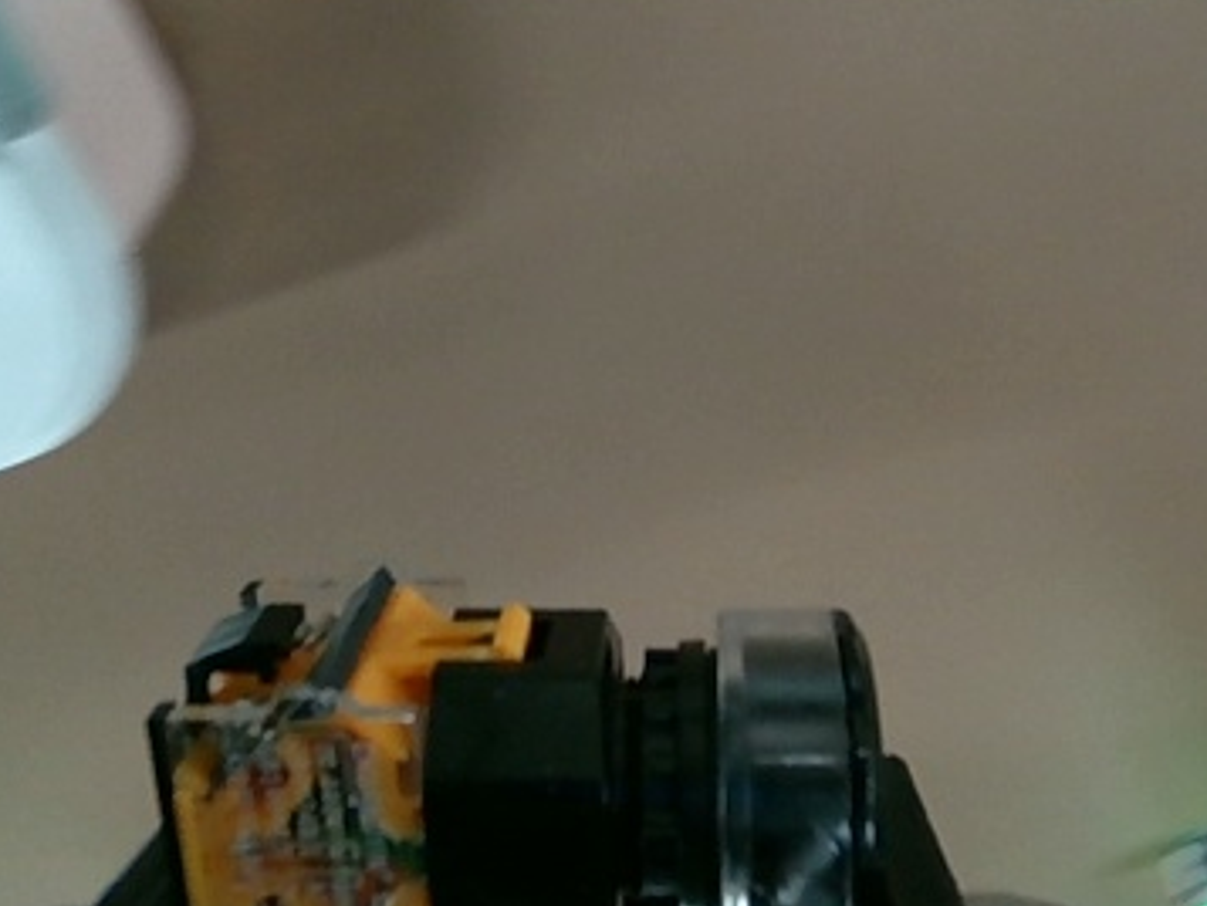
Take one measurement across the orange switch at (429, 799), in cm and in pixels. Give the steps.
Actual span: about 6.8 cm
Edge pixels: (166, 809), (876, 784)
Span in pixels = sqrt((876 - 166)^2 + (809 - 784)^2) = 710 px
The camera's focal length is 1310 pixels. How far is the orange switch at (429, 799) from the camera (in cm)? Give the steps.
Distance from the camera = focal length * actual span / span in pixels = 1310 * 6.8 / 710 = 12.5 cm
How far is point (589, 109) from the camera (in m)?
0.481
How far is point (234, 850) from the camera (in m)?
0.124
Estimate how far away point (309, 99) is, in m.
0.483
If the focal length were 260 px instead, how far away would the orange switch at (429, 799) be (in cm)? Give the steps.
Distance from the camera = focal length * actual span / span in pixels = 260 * 6.8 / 710 = 2.5 cm
